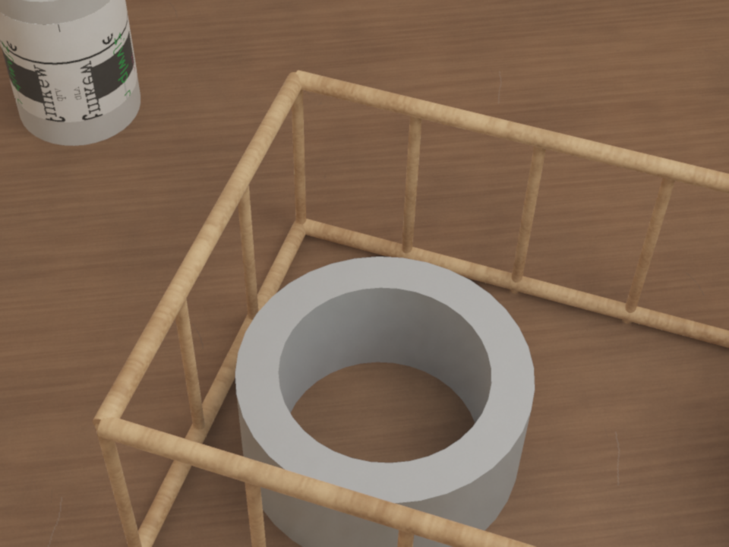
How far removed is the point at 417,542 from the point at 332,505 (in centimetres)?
8.1

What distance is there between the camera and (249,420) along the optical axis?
42.7 centimetres

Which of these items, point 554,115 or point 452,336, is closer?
point 452,336

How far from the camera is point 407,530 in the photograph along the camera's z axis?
13.99 inches

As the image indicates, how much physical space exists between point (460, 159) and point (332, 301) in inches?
5.59

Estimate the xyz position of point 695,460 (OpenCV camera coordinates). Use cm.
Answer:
(12.7, 7.2, 47.6)

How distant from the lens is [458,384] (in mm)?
488

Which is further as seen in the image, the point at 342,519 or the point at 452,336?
the point at 452,336

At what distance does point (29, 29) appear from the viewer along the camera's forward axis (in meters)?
0.526

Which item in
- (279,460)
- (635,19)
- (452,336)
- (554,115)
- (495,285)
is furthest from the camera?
(635,19)

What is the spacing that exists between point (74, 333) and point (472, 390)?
6.50 inches

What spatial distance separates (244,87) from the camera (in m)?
0.606

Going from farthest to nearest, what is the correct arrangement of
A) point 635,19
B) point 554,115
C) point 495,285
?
point 635,19 → point 554,115 → point 495,285

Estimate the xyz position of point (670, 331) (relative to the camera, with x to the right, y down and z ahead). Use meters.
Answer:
(0.126, 0.024, 0.510)

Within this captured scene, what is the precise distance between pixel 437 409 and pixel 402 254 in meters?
0.076

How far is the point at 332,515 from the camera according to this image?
1.379 feet

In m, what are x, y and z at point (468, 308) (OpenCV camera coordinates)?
(0.038, 0.013, 0.460)

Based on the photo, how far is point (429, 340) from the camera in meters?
0.483

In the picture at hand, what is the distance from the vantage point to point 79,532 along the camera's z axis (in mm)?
451

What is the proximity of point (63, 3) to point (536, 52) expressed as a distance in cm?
24.0

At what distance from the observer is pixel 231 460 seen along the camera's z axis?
1.198 feet

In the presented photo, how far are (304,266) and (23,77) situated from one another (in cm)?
15.3
